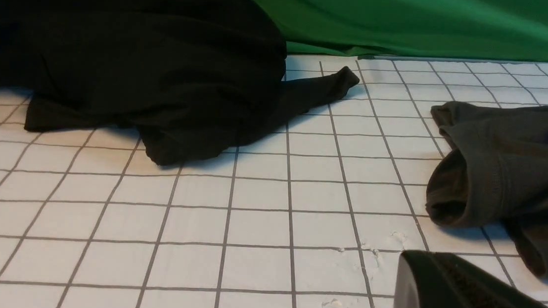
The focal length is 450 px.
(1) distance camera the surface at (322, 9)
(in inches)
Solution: Approximately 24 in.
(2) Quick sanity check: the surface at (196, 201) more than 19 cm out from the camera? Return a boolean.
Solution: true
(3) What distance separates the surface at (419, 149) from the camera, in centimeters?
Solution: Roughly 43 cm from the viewpoint.
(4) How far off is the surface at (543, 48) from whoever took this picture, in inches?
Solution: 24 in or so.
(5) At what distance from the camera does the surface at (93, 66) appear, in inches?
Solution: Maybe 16 in.
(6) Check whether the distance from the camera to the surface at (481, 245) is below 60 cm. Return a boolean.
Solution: true
